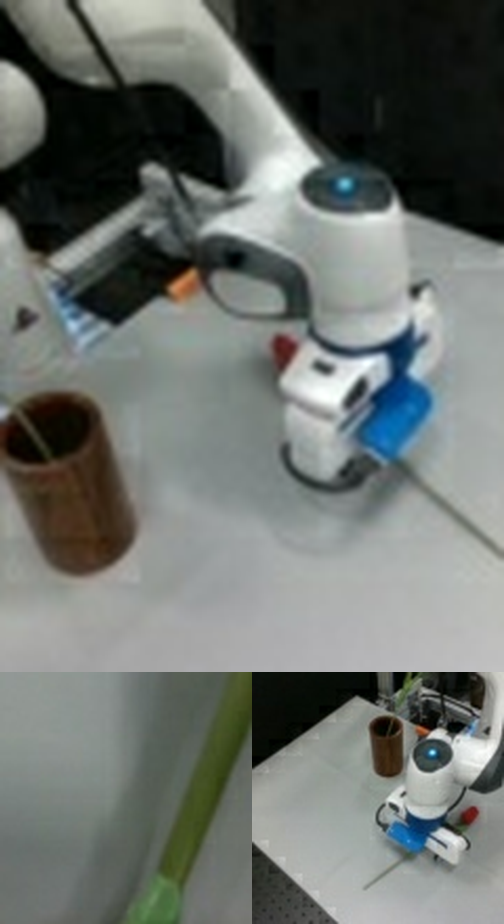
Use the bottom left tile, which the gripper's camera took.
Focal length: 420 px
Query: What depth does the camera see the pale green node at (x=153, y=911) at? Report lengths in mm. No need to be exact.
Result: 55 mm
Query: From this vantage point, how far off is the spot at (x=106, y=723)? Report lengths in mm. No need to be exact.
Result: 63 mm
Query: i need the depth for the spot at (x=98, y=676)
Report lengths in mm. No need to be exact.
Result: 62 mm
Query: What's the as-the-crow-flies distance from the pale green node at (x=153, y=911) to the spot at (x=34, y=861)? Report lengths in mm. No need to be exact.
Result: 24 mm
